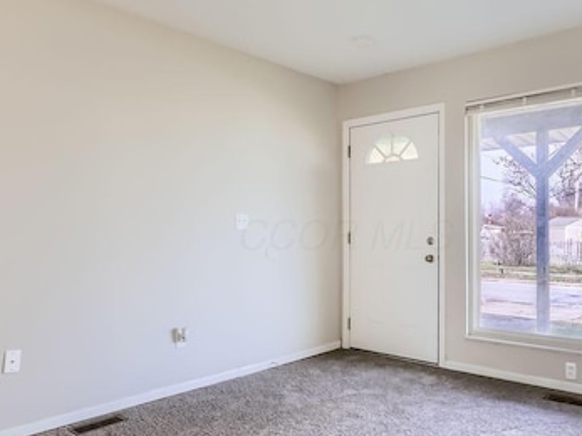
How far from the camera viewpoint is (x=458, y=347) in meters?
3.86

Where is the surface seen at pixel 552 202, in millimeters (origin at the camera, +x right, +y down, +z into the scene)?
(1843, -111, 3419)

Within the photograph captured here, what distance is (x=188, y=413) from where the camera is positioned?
310cm

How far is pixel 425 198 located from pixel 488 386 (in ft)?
5.04

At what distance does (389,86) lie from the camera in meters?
4.38

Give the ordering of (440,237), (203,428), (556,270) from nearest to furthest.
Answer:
1. (203,428)
2. (556,270)
3. (440,237)

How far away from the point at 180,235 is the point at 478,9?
2402mm

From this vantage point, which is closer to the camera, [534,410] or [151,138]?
[534,410]

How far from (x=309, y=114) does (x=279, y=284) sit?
1.50 meters

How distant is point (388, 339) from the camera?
436cm

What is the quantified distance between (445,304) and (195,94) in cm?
246

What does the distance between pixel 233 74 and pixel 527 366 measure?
3.03 metres

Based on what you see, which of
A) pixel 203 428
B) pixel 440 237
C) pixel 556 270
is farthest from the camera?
pixel 440 237

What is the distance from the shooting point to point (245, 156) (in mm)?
3985

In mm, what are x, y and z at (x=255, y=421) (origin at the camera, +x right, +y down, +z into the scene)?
(-190, 1164, 2917)

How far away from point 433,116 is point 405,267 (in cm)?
127

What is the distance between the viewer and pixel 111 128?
3262 mm

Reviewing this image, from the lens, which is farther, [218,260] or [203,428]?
[218,260]

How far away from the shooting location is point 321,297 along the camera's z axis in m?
4.53

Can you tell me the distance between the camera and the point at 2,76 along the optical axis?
287 cm

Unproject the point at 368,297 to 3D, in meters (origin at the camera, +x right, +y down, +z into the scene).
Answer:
(0.71, 0.72, 4.52)

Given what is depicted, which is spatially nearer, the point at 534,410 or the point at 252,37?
the point at 534,410

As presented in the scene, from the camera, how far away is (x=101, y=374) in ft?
10.4
